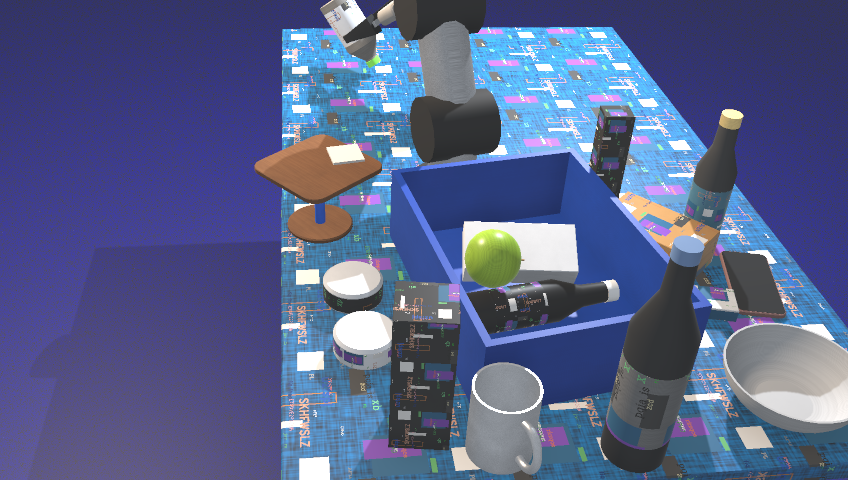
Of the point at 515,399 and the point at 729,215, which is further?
the point at 729,215

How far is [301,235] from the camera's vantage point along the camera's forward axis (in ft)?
4.412

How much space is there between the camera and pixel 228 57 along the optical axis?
11.139 feet

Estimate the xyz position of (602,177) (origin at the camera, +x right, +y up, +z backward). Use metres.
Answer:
(0.279, 0.098, -1.356)

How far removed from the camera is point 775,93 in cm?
336.1

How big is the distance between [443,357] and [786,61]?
3.192m

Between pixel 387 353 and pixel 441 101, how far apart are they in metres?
0.433

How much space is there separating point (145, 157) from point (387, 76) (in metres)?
1.225

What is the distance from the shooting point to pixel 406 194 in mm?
1247

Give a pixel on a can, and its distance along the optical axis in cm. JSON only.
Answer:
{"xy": [352, 287], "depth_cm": 120.4}

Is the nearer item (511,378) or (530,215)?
(511,378)

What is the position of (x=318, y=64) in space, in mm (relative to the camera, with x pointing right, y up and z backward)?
(-227, 378, -1872)

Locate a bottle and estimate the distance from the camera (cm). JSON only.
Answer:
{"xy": [537, 302], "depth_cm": 116.7}

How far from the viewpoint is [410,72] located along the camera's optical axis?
186.1 centimetres

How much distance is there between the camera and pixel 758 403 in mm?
1030

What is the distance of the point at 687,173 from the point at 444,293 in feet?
2.595

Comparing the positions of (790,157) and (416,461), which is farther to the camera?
(790,157)

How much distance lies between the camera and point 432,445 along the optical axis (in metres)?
1.017

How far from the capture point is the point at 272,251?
2387 mm
